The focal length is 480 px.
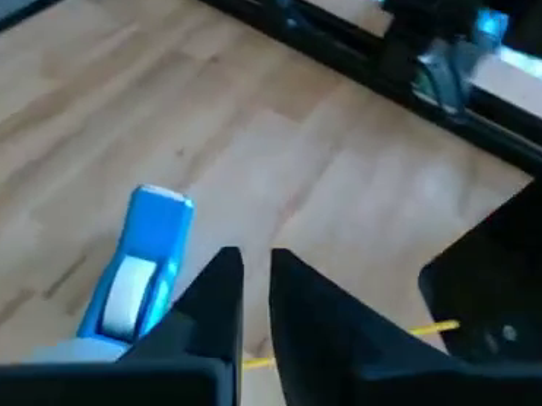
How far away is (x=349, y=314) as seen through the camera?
0.075 metres

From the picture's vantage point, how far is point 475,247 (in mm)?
214

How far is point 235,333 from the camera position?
6.8 centimetres

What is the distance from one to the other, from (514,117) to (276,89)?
27.5 centimetres

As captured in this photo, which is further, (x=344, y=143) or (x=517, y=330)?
(x=344, y=143)

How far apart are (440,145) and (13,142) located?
43.2cm

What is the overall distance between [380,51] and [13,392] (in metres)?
0.573

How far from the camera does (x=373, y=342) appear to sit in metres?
0.067

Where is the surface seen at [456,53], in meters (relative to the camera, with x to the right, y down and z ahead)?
(0.219, -0.179, 0.583)

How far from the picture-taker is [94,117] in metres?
0.436

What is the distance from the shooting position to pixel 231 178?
43.6 centimetres

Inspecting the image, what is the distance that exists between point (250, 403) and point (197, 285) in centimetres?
27.3

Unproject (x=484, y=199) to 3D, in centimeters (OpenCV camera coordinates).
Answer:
(21.3, -0.4, 50.1)

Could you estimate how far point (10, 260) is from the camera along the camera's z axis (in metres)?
0.338

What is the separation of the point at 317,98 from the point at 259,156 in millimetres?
120

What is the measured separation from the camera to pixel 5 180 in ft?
1.225

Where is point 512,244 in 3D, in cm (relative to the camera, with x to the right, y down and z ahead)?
(9.6, 1.7, 20.1)

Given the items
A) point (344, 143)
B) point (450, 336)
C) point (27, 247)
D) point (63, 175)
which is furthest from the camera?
point (344, 143)

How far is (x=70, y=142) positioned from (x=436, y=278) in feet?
1.078

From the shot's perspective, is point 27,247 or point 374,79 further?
point 374,79

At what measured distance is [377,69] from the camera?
0.553m

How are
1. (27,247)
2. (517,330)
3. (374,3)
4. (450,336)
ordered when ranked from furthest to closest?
1. (374,3)
2. (27,247)
3. (450,336)
4. (517,330)

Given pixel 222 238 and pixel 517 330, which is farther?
pixel 222 238
